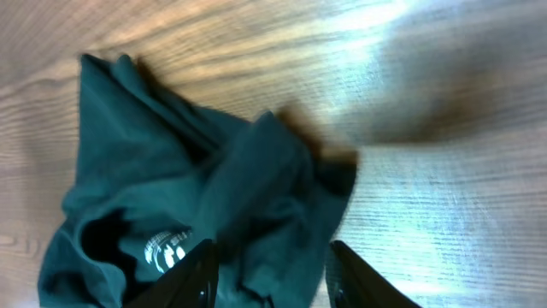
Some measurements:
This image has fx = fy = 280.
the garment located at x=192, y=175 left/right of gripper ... left
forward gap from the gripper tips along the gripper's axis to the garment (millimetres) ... 44
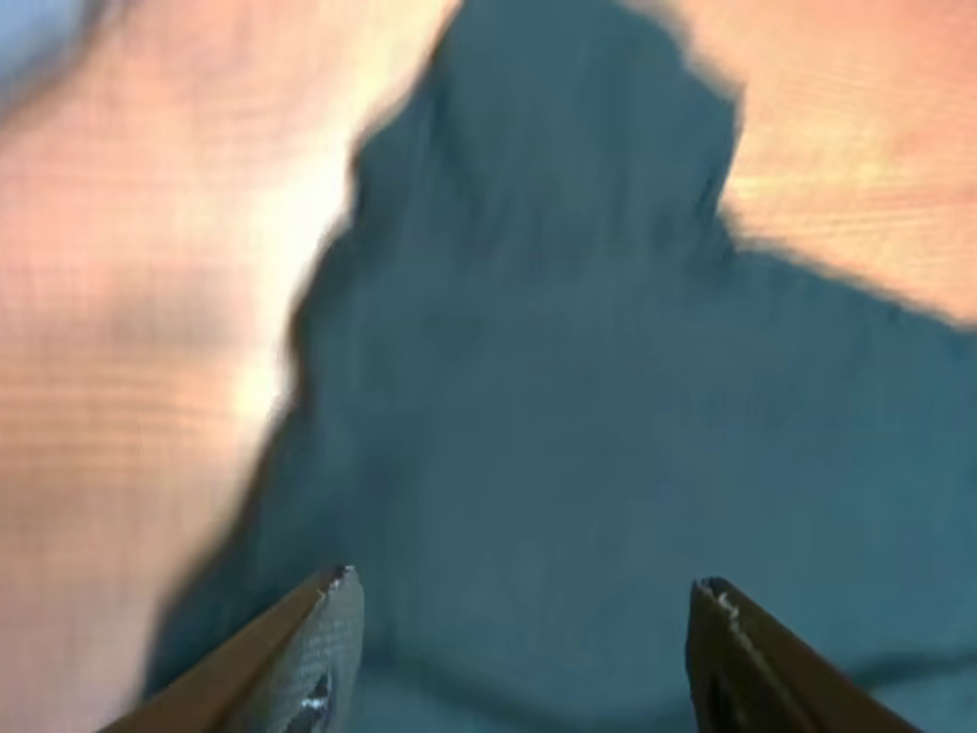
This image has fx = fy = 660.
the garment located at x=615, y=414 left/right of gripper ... right
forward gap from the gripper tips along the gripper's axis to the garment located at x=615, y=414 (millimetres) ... 173
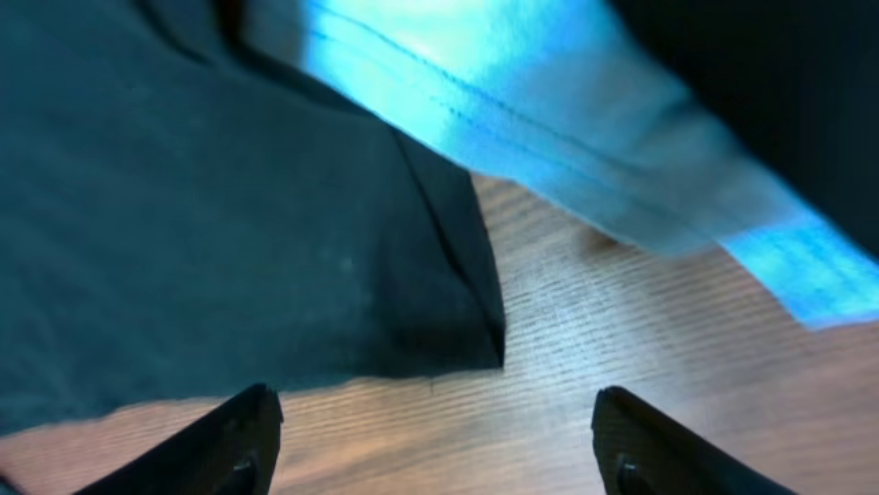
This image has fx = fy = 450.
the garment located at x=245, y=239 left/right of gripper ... left
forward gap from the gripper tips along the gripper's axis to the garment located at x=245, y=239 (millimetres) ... 61
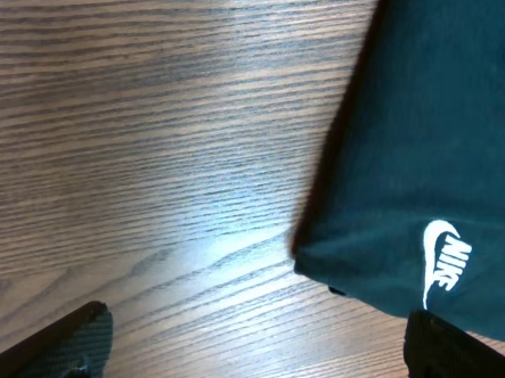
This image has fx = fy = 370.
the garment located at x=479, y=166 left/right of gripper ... right
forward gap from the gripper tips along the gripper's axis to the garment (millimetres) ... 91
